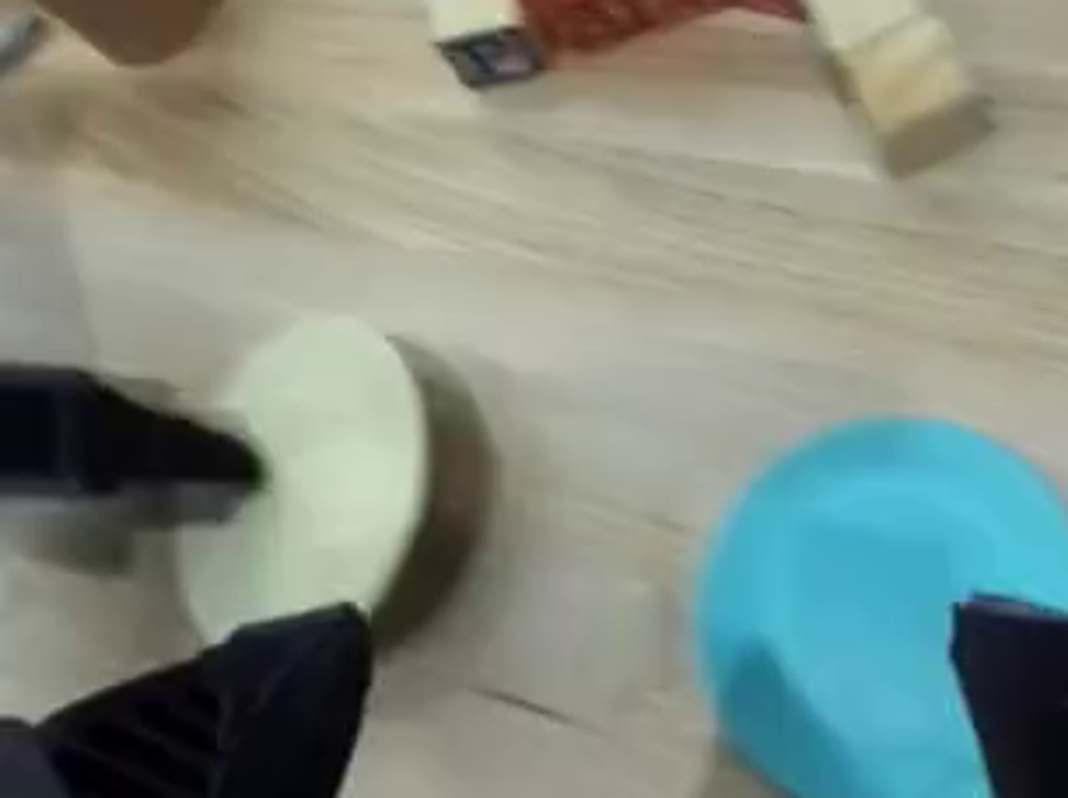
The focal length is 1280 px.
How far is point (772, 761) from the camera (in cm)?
36.2
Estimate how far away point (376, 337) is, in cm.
42.0
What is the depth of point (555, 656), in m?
0.396
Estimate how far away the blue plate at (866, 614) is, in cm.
36.3
